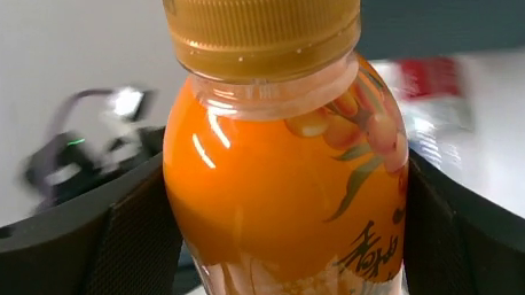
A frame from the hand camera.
Query: The gripper tips — how far from the orange bottle, in mm?
Result: 60mm in a straight line.
